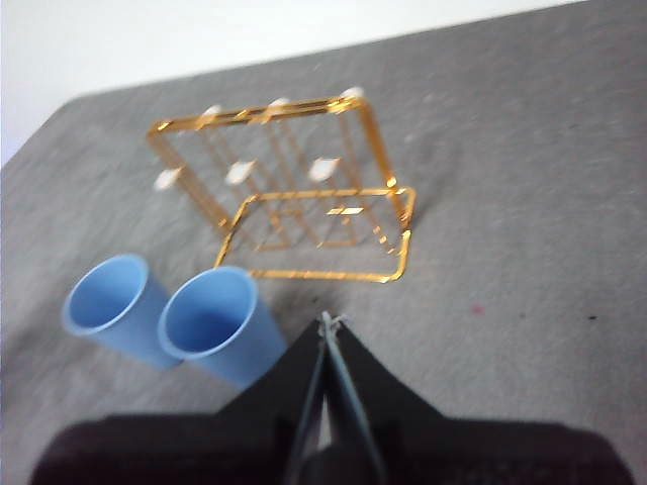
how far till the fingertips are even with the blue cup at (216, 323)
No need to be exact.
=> 26 centimeters
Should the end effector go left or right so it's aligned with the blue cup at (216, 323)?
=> left
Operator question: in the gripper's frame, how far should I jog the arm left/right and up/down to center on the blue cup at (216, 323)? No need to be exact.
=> left by 11 centimeters, down by 16 centimeters
